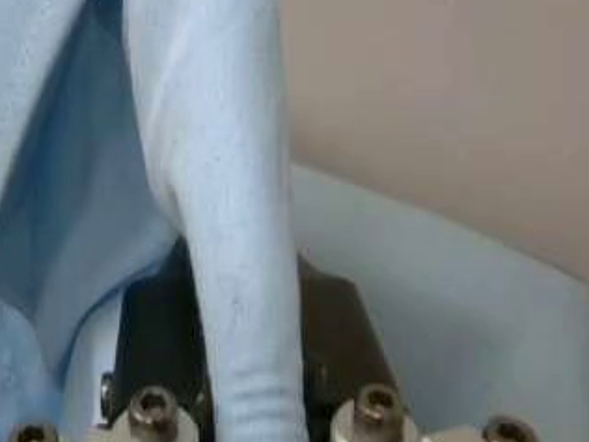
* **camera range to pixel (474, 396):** 67.4 cm
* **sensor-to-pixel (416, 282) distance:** 68.7 cm
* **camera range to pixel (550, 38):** 66.4 cm
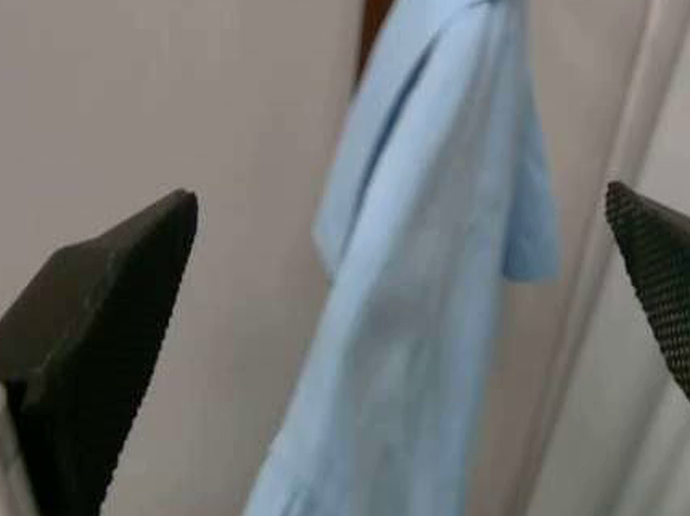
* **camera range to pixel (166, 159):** 45.4 cm
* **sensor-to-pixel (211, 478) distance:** 61.7 cm
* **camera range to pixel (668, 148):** 58.0 cm
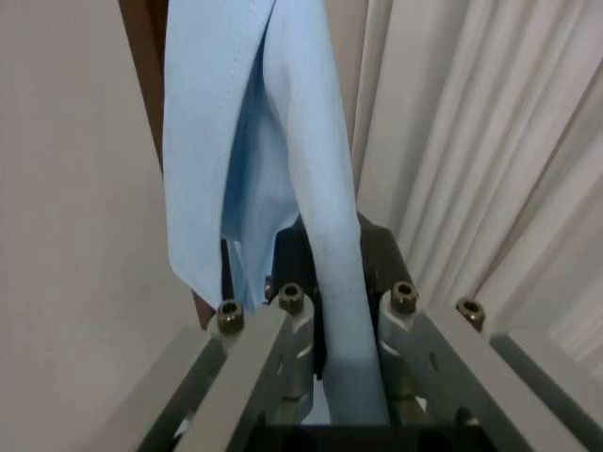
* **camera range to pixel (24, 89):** 26.9 cm
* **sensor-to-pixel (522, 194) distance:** 44.5 cm
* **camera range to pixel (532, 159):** 42.0 cm
